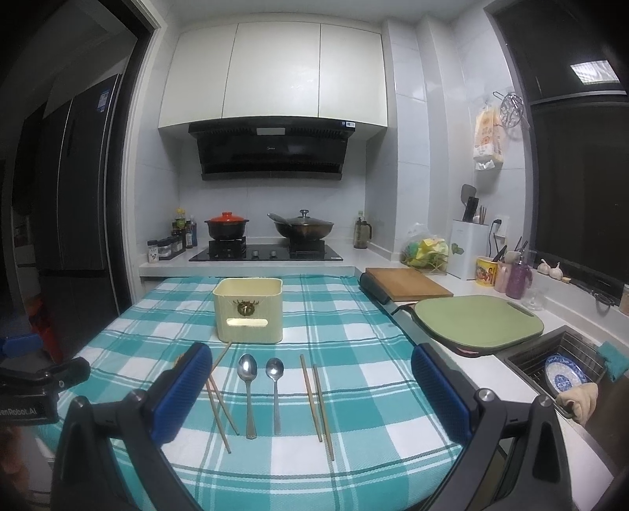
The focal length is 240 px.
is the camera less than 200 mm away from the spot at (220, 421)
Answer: No
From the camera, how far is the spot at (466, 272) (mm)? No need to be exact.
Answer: 873 mm
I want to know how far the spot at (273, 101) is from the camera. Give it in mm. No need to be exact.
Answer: 999 mm
